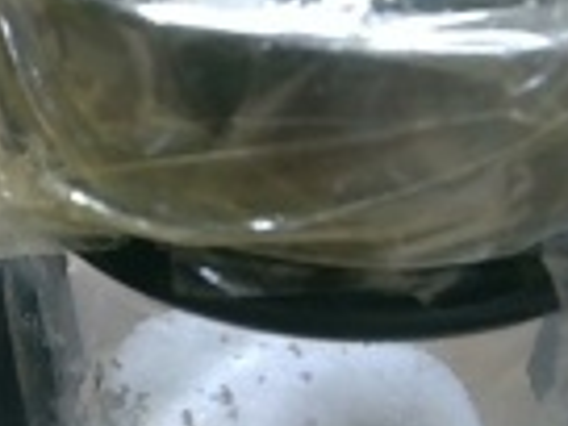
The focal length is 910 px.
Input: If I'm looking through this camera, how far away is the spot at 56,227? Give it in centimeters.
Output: The depth is 6.7cm.
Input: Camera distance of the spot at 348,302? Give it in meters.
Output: It's roughly 0.065m from the lens.
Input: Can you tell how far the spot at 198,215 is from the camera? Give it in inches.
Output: Close to 2.5in.
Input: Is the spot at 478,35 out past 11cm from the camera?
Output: No.
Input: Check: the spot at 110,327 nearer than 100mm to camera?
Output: Yes.
